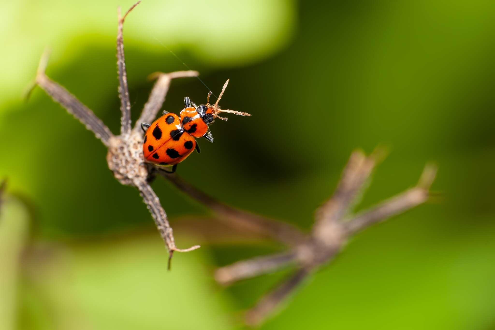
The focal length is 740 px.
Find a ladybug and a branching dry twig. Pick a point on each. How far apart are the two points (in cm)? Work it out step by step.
Ladybug: pixel (180, 132), depth: about 5.2 cm
Branching dry twig: pixel (324, 232), depth: about 6.6 cm
Offset in the image plane: about 1.4 cm
Depth offset = 6.6 - 5.2 = 1.4 cm
Total distance = sqrt(offset in the image plane^2 + depth offset^2) = sqrt(1.4^2 + 1.4^2) = 2.0 cm
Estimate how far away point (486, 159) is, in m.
0.074
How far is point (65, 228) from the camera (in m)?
0.071
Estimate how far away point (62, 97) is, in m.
0.056
